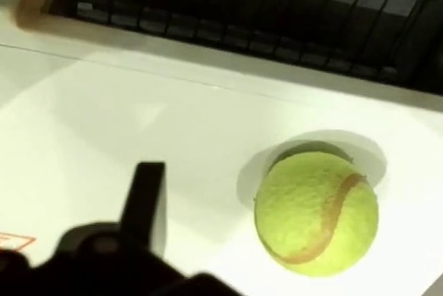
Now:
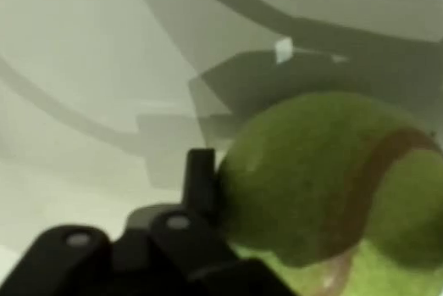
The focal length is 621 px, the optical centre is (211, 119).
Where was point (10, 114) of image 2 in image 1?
[149, 148]
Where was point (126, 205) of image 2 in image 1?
[190, 206]
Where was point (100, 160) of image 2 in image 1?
[187, 178]
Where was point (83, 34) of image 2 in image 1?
[205, 113]
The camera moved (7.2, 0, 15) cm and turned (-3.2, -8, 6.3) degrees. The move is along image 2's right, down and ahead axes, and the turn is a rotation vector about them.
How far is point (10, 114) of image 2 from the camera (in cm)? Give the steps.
In image 1: (149, 148)
Lens distortion: small
Without the rotation = (149, 148) rotated by (3.2, 8, -6.3) degrees = (237, 115)
Parallax in x = 237 - 10 = 227 px
Pixels from centre = 237 - 211 = 26 px
Depth = (focal length * move right - pixels from centre * move ahead) / parallax = (621 * 7.2 - 26 * 15) / 227 = (4471.2 - 390) / 227 = 4081.2 / 227 = 18.0 cm
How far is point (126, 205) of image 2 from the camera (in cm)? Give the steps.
In image 1: (190, 206)
Lens distortion: small
Without the rotation = (190, 206) rotated by (3.2, 8, -6.3) degrees = (284, 168)
Parallax in x = 284 - 126 = 158 px
Pixels from centre = 284 - 211 = 73 px
Depth = (focal length * move right - pixels from centre * move ahead) / parallax = (621 * 7.2 - 73 * 15) / 158 = (4471.2 - 1095) / 158 = 3376.2 / 158 = 21.4 cm
